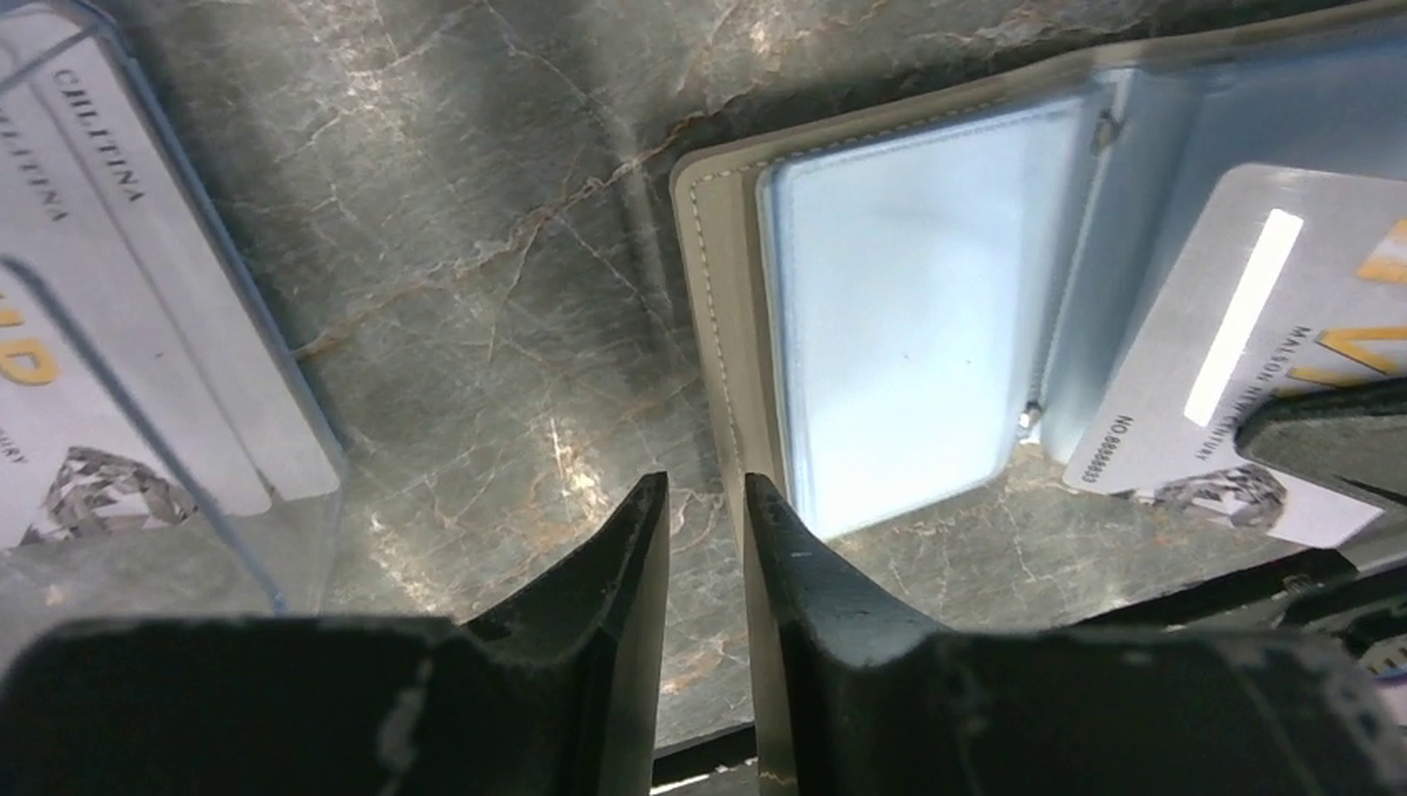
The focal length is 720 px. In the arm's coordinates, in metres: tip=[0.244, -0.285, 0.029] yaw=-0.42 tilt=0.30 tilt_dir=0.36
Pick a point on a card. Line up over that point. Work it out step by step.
Card: at (1276, 315)
Where the gripper would land: (688, 431)
Gap right in the picture ≈ 0.087 m
Gap up in the picture ≈ 0.048 m
Picture right, in the arm's axes = (cos(yaw), sin(yaw)) = (cos(-0.42), sin(-0.42)) = (0.913, -0.408)
Picture up, in the arm's axes = (-sin(yaw), cos(yaw)) = (0.408, 0.913)
Move = gap right × picture right + gap up × picture up = 0.087 × (0.913, -0.408) + 0.048 × (0.408, 0.913) = (0.099, 0.008) m
Goal = tip + move = (0.244, -0.285) + (0.099, 0.008) = (0.343, -0.277) m
Length of the move = √(0.099² + 0.008²) = 0.099 m
Lined up already (within 0.02 m)? 0.099 ≥ 0.02, so no
